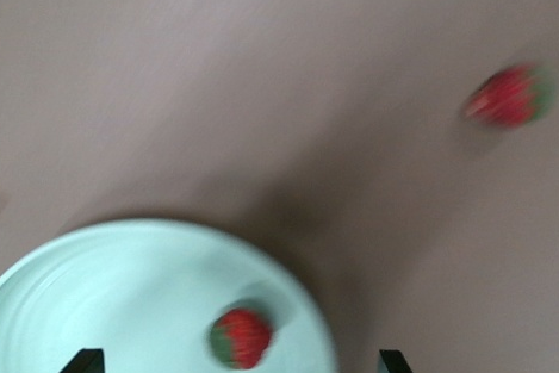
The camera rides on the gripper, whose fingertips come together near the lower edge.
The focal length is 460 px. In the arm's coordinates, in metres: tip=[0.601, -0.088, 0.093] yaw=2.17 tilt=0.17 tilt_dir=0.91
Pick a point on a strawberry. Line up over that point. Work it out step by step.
Strawberry: pixel (240, 335)
Spot straight below the gripper: (243, 264)
Offset right in the image ≈ -0.003 m
Offset up in the image ≈ -0.028 m
Image right, in the arm's axes = (cos(yaw), sin(yaw)) = (cos(2.17), sin(2.17)) = (-0.564, 0.826)
Image up, in the arm's axes = (-sin(yaw), cos(yaw)) = (-0.826, -0.564)
Move = offset right * image right + offset up * image up = -0.003 * (-0.564, 0.826) + (-0.028) * (-0.826, -0.564) = (0.025, 0.013) m
New position = tip + move = (0.601, -0.088) + (0.025, 0.013) = (0.626, -0.075) m
Distance to move = sqrt(0.025^2 + 0.013^2) = 0.028 m
Lined up before the move (within 0.02 m)? 0.028 >= 0.02, so no
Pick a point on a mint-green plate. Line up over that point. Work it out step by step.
Mint-green plate: pixel (137, 290)
Spot straight below the gripper: (243, 264)
Offset right in the image ≈ -0.060 m
Offset up in the image ≈ -0.018 m
Image right, in the arm's axes = (cos(yaw), sin(yaw)) = (cos(2.17), sin(2.17)) = (-0.564, 0.826)
Image up, in the arm's axes = (-sin(yaw), cos(yaw)) = (-0.826, -0.564)
Move = offset right * image right + offset up * image up = -0.060 * (-0.564, 0.826) + (-0.018) * (-0.826, -0.564) = (0.049, -0.039) m
New position = tip + move = (0.601, -0.088) + (0.049, -0.039) = (0.650, -0.127) m
Distance to move = sqrt(0.049^2 + (-0.039)^2) = 0.063 m
Lined up before the move (within 0.02 m)? 0.063 >= 0.02, so no
